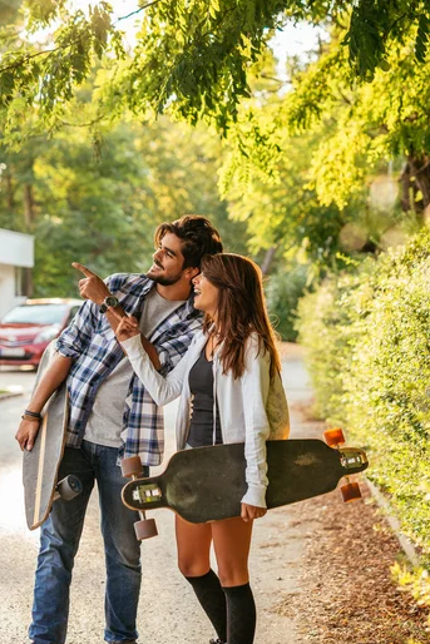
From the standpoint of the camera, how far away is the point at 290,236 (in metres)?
18.7

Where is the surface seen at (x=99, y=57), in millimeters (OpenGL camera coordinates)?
(-723, 1663, -6079)

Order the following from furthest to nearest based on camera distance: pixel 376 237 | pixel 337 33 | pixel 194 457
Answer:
1. pixel 376 237
2. pixel 337 33
3. pixel 194 457

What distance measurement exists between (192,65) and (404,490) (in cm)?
266

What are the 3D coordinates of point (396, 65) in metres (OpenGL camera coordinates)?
(1.85, 2.60, -9.88)

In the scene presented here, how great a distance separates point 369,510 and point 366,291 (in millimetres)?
1856

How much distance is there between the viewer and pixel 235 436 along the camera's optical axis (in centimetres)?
385

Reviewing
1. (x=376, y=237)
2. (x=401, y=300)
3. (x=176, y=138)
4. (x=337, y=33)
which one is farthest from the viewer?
(x=176, y=138)

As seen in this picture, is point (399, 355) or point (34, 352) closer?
point (399, 355)

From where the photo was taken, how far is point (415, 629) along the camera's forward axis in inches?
191

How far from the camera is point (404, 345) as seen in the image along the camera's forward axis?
5527mm

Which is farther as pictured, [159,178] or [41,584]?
[159,178]

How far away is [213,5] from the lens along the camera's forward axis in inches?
248

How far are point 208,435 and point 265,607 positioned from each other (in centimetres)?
209

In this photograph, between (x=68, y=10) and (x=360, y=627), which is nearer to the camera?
(x=360, y=627)

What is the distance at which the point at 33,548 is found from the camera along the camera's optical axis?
686 centimetres

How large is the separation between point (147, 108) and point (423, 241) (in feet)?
9.06

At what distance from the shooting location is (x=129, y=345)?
4014mm

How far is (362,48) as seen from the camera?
17.2 ft

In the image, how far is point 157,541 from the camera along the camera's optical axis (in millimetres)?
7406

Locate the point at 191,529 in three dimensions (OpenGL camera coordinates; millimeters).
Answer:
(-99, -857, -4049)

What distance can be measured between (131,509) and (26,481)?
505 mm

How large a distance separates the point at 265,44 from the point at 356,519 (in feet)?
13.1
